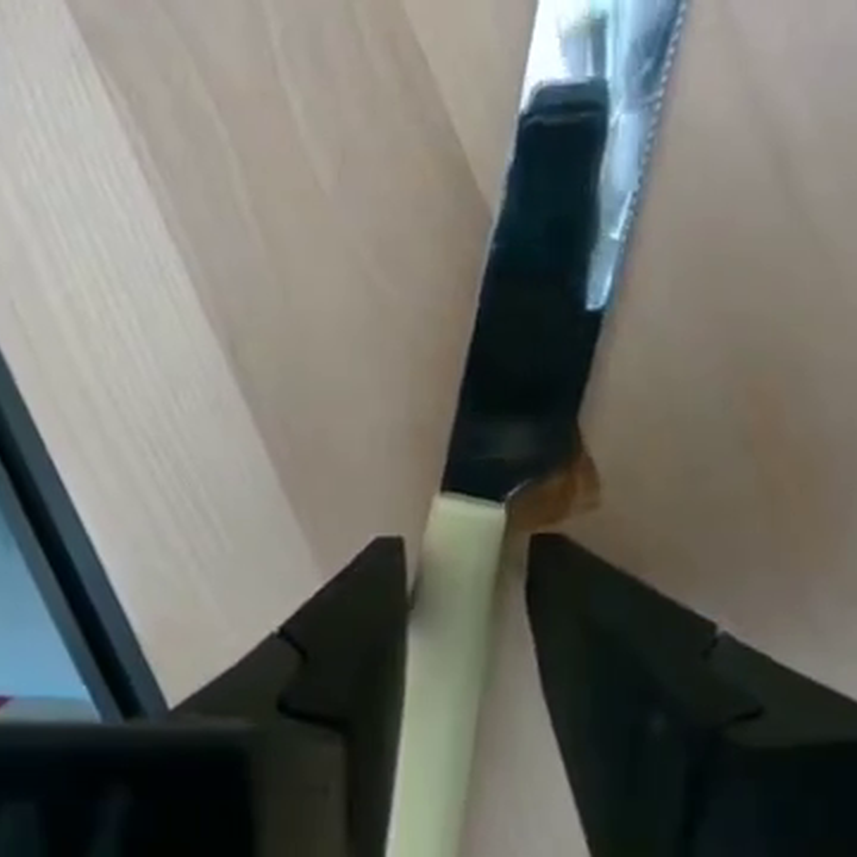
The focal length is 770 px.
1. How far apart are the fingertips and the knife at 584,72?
64 millimetres.
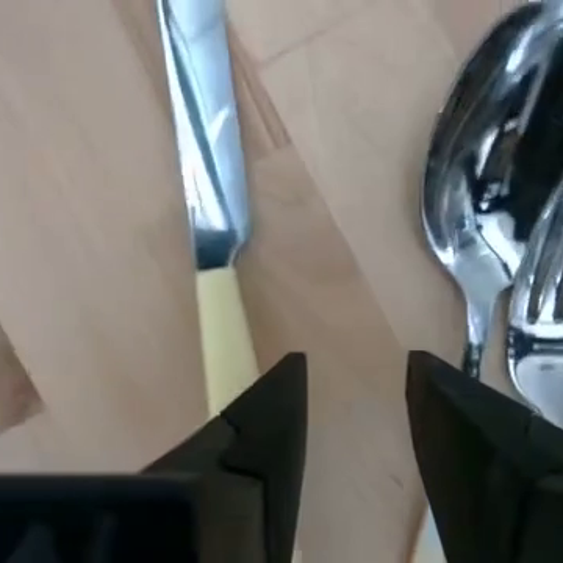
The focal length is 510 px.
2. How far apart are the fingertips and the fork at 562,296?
57 millimetres.
